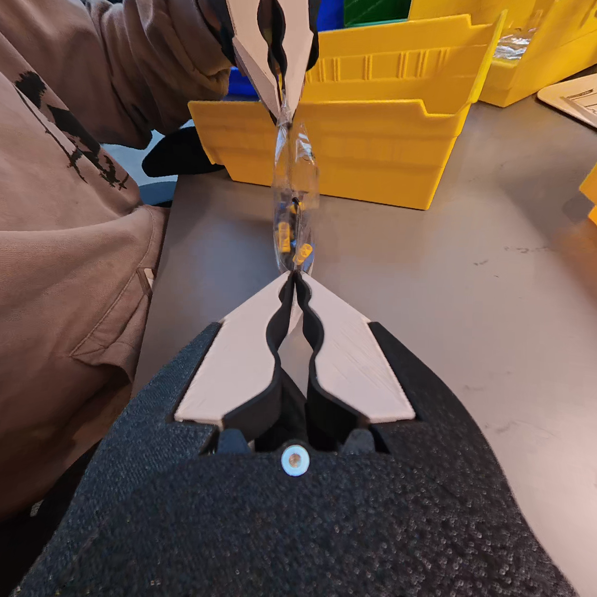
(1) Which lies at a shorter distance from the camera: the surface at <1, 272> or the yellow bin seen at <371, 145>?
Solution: The surface at <1, 272>, by the look of it.
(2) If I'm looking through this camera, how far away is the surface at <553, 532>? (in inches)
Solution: 4.9 in or so.
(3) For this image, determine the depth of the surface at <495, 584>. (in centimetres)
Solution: Its depth is about 3.8 cm.
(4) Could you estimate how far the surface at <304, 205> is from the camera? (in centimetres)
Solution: I'd say 14.8 cm.
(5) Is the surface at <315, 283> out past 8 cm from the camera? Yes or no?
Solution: Yes
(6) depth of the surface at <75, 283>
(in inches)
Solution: That's 8.5 in.
